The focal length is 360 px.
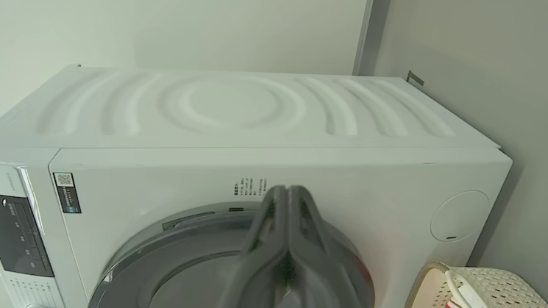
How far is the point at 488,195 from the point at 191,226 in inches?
17.00

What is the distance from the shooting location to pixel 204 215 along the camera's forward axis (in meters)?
0.499

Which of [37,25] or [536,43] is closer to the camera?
[536,43]

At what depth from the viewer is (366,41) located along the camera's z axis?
104.0 cm

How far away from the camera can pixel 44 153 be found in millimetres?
455

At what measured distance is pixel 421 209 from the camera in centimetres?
52.2

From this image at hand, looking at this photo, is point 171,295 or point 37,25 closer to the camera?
point 171,295

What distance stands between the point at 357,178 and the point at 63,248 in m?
0.409

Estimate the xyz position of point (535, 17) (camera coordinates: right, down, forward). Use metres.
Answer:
(0.352, -0.184, 0.497)

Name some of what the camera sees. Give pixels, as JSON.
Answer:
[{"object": "machine", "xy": [246, 113]}]

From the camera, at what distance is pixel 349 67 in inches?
40.98

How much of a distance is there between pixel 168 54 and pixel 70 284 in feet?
2.147

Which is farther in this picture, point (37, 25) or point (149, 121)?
point (37, 25)

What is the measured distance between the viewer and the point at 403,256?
1.859 feet

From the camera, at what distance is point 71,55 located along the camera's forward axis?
93.6 centimetres

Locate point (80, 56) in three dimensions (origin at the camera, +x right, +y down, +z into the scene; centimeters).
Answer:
(-49.2, -24.6, 93.9)

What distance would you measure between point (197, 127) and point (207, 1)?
517 millimetres

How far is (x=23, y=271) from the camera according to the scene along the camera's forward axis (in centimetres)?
48.4
